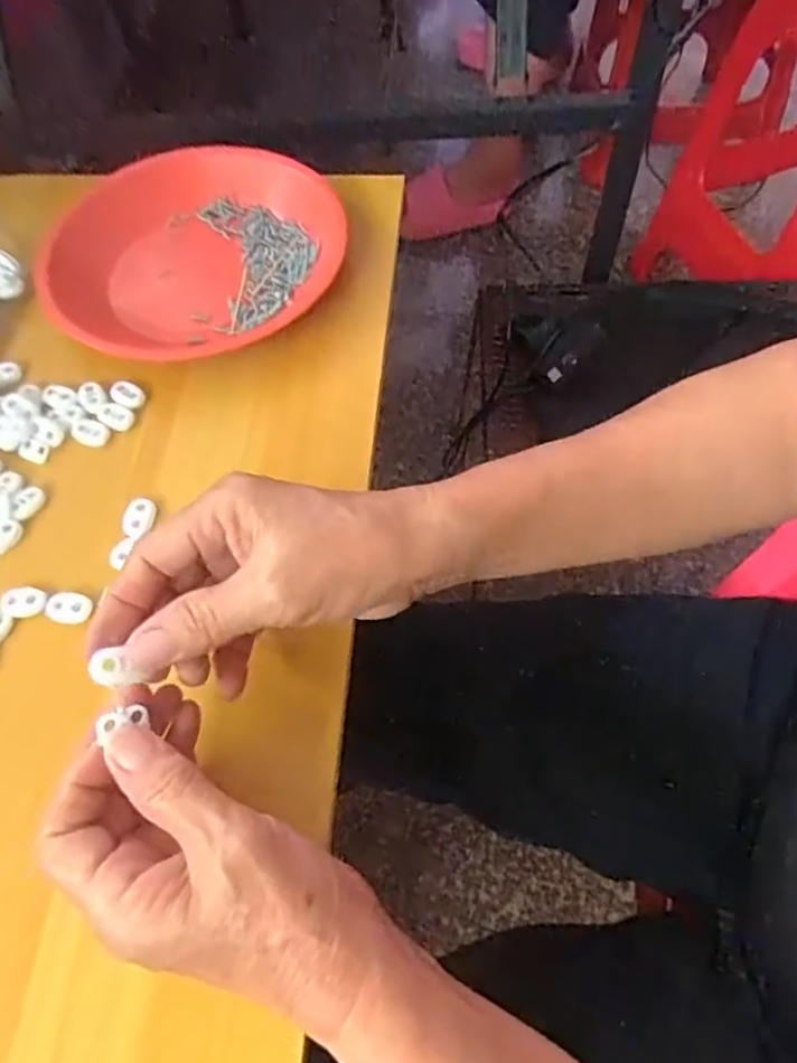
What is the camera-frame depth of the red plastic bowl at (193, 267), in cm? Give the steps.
Edges: (37, 289), (344, 212)
Real size across the view ≈ 21.5 cm
Size in the image = √((344 − 37)² + (289 − 212)²) = 317 px
Focal length ≈ 700 px
Depth = focal length × real size ÷ size in the image = 700 × 21.5 ÷ 317 = 47.5 cm
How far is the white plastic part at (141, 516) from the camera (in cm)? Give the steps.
Edges: (138, 497), (138, 539)
Real size across the view ≈ 2.3 cm
Size in the image = 539 − 497 = 42 px
Depth = focal length × real size ÷ size in the image = 700 × 2.3 ÷ 42 = 38.3 cm
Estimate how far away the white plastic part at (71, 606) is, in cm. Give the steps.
Edges: (44, 608), (93, 608)
Real size across the view ≈ 2.5 cm
Size in the image = 93 − 44 = 49 px
Depth = focal length × real size ÷ size in the image = 700 × 2.5 ÷ 49 = 35.7 cm
